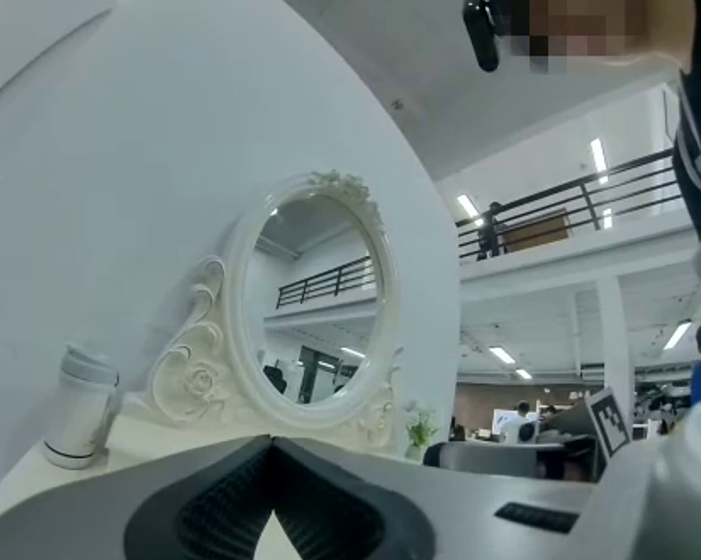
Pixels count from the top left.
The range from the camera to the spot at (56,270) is 26.5 cm.
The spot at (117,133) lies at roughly 38.8 cm from the camera.
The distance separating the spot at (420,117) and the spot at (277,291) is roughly 528.3 cm.
